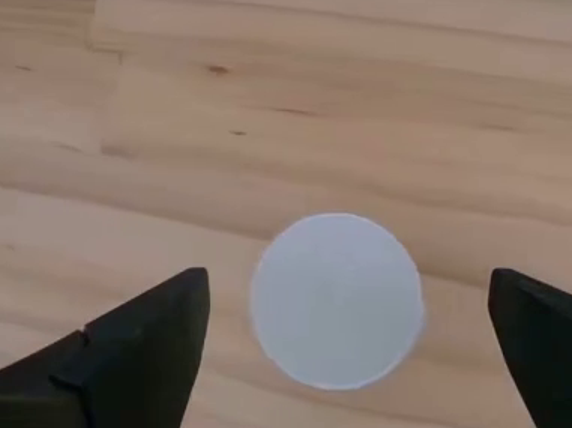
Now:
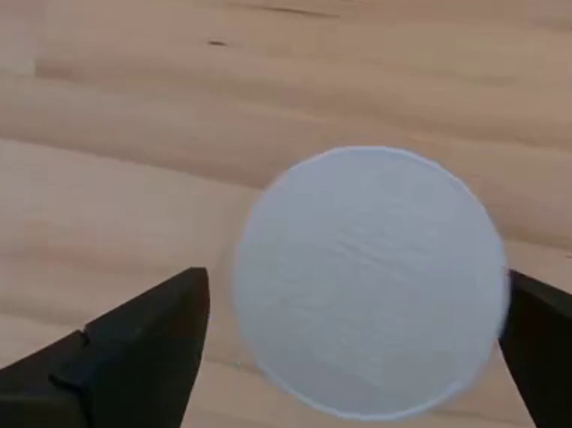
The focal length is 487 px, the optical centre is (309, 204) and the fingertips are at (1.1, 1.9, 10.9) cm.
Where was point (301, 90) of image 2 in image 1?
[300, 169]
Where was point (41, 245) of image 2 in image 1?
[96, 282]
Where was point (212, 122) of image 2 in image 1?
[233, 191]
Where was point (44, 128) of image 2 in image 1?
[105, 192]
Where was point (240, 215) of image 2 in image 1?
[254, 260]
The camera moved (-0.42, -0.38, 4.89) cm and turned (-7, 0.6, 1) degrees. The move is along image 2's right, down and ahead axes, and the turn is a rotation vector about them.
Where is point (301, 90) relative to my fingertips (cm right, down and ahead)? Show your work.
Same point in image 1: (300, 169)
Lens distortion: small
Corrected for the turn = (300, 169) rotated by (7, -0.6, -1) degrees = (294, 109)
Disparity in y = 109 − 90 = 19 px
Pixels from centre = 109 − 204 = -95 px
Depth = (focal length × move down − pixels from centre × move ahead) ÷ disparity = (487 × (-0.38) − (-95) × 4.89) ÷ 19 = (-185.06 − (-464.55)) ÷ 19 = 279.49 ÷ 19 = 14.7 cm
Right of the camera = (x − centre x) × depth ÷ focal length = (301 − 309) × 14.7 ÷ 487 = -0.2 cm
Down from the camera = (y − centre y) × depth ÷ focal length = (90 − 204) × 14.7 ÷ 487 = -3.4 cm
From the fingertips = (right, down, depth) − fingertips = (-0.2, -3.4, 14.7) − (1.1, 1.9, 10.9) = (-1.3, -5.3, 3.8) cm
Between the fingers? no
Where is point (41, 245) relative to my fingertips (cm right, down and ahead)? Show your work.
Same point in image 1: (96, 282)
Lens distortion: small
Corrected for the turn = (96, 282) rotated by (7, -0.6, -1) degrees = (93, 226)
Disparity in x = 93 − 41 = 52 px
Pixels from centre = 93 − 309 = -216 px
Depth = (focal length × move right − pixels from centre × move ahead) ÷ disparity = (487 × (-0.42) − (-216) × 4.89) ÷ 52 = (-204.54 − (-1056.24)) ÷ 52 = 851.7 ÷ 52 = 16.4 cm
Right of the camera = (x − centre x) × depth ÷ focal length = (41 − 309) × 16.4 ÷ 487 = -9.0 cm
Down from the camera = (y − centre y) × depth ÷ focal length = (245 − 204) × 16.4 ÷ 487 = 1.4 cm
From the fingertips = (right, down, depth) − fingertips = (-9.0, 1.4, 16.4) − (1.1, 1.9, 10.9) = (-10.1, -0.5, 5.5) cm
Between the fingers? no
